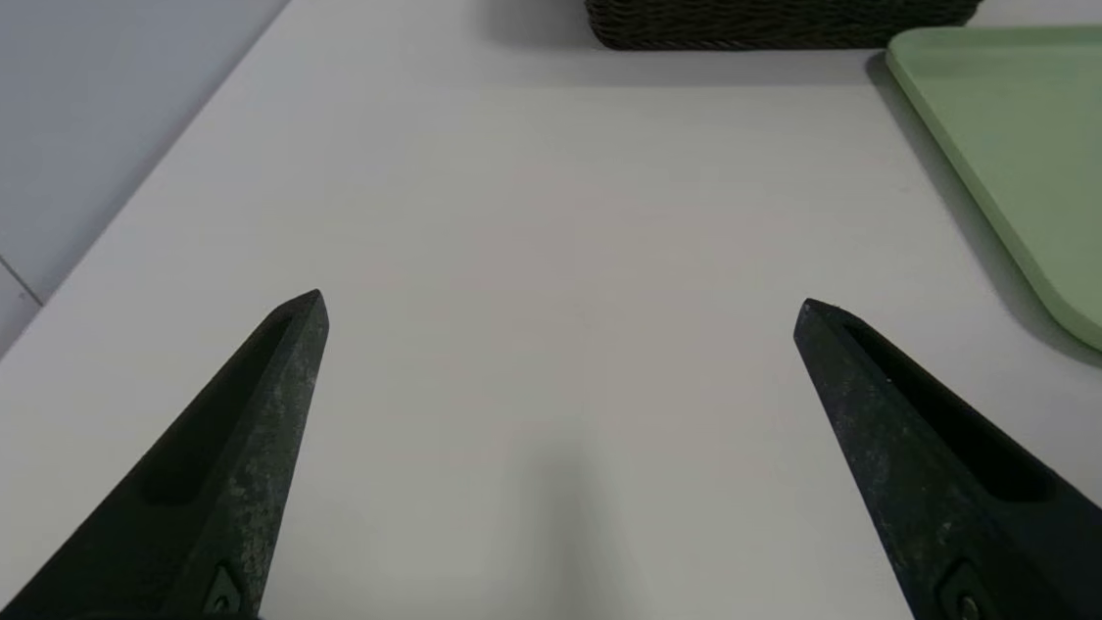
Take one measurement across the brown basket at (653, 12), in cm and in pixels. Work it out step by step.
True size: about 23.2 cm
Opposite edges: (589, 13), (973, 13)
Size in pixels = 973 - 589 = 384 px
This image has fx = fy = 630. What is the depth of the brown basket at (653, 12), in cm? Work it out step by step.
Depth = focal length * true size / size in pixels = 630 * 23.2 / 384 = 38.1 cm
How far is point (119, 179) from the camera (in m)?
0.344
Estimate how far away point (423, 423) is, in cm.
23.1
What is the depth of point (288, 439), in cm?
10.2
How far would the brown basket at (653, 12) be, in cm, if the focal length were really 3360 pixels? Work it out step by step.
Depth = focal length * true size / size in pixels = 3360 * 23.2 / 384 = 203.0 cm
